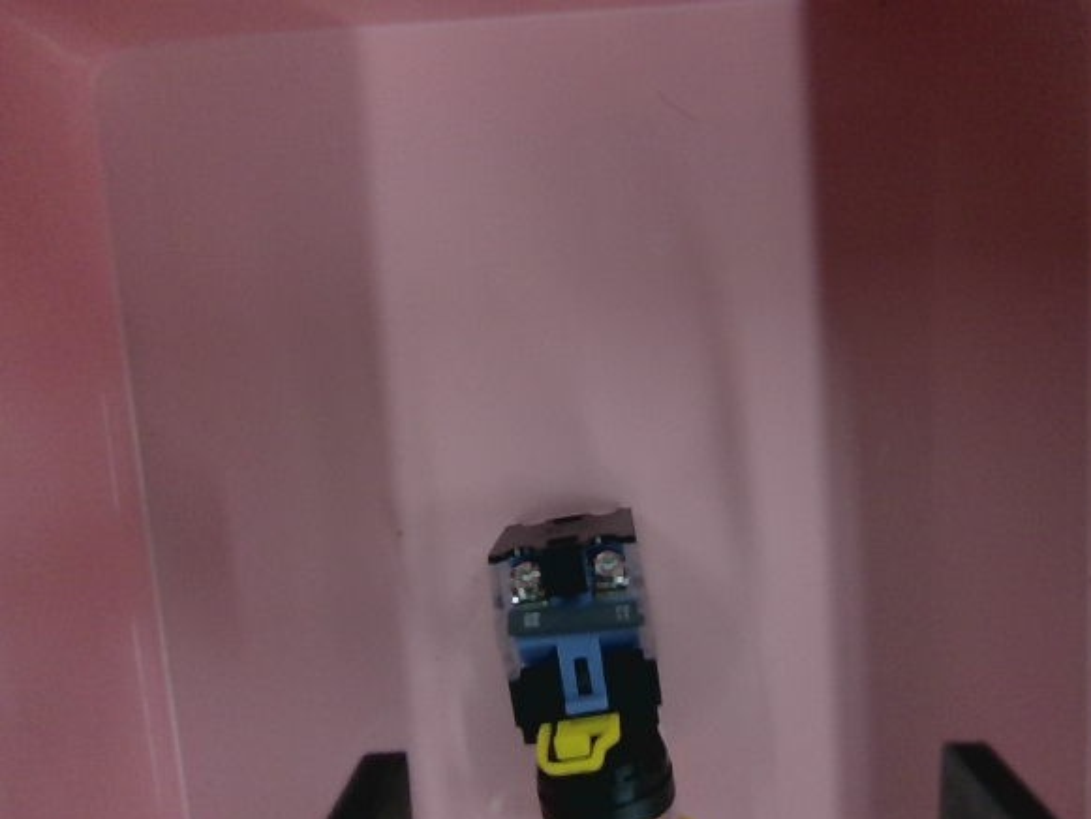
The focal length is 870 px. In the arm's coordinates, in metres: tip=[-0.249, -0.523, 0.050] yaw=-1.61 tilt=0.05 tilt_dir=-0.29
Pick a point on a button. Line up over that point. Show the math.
Button: pixel (573, 714)
Going straight down, the gripper lands at: (664, 742)
Offset right in the image ≈ -0.018 m
Offset up in the image ≈ 0.008 m
Image right, in the arm's axes = (cos(yaw), sin(yaw)) = (cos(-1.61), sin(-1.61)) = (-0.039, -0.999)
Image up, in the arm's axes = (-sin(yaw), cos(yaw)) = (0.999, -0.039)
Move = offset right × image right + offset up × image up = -0.018 × (-0.039, -0.999) + 0.008 × (0.999, -0.039) = (0.009, 0.018) m
Goal = tip + move = (-0.249, -0.523) + (0.009, 0.018) = (-0.240, -0.505) m
Distance to move = √(0.009² + 0.018²) = 0.02012 m
Already lined up (within 0.02 m)? 0.02012 ≥ 0.02, so no
